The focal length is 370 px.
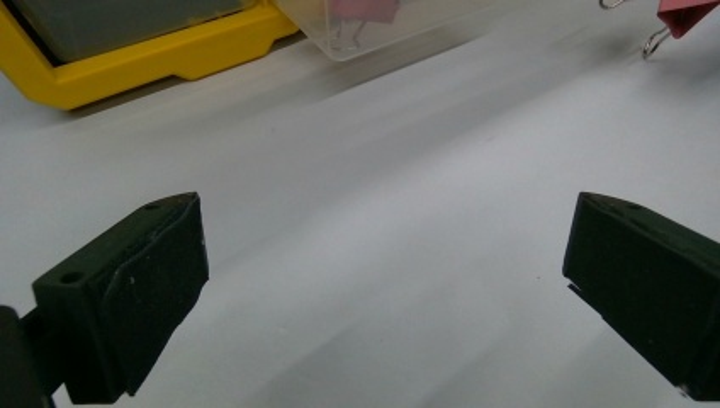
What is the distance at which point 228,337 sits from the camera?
0.413ft

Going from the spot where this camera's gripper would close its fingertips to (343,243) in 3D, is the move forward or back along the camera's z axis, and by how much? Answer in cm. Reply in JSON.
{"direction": "forward", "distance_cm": 3.5}

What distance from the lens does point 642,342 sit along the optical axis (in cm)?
7.0

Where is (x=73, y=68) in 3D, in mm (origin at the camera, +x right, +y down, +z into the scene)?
(-152, -72, 194)

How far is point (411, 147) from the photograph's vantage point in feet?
0.595

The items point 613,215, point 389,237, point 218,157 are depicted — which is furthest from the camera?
point 218,157

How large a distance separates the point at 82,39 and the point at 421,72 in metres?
0.187

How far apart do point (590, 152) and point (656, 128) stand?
0.140 ft

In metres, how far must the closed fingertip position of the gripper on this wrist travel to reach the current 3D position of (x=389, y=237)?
0.036

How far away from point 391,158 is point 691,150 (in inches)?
5.65

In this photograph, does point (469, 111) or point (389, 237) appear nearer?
point (389, 237)

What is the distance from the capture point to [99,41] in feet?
0.650

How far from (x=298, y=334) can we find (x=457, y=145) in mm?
115

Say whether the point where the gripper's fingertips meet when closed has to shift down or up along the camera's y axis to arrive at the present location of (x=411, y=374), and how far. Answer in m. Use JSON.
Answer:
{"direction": "down", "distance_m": 0.047}

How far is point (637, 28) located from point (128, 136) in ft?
1.059

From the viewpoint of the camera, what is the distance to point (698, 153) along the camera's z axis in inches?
6.81

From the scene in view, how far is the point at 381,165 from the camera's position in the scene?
6.84 inches

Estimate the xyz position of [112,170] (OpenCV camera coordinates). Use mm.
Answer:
(-119, -16, 177)

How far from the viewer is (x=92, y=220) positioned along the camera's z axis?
0.519 feet

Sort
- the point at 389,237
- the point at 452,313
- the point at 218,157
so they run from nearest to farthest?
the point at 452,313
the point at 389,237
the point at 218,157

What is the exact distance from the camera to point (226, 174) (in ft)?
0.568

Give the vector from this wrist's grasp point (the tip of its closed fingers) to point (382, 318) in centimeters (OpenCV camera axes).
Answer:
(-0.2, 3.2, 1.5)

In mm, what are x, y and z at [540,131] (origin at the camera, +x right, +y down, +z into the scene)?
(91, -37, 185)

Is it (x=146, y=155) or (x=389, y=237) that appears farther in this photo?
(x=146, y=155)

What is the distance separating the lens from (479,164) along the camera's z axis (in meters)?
0.173

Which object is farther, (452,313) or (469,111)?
(469,111)

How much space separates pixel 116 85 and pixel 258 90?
78mm
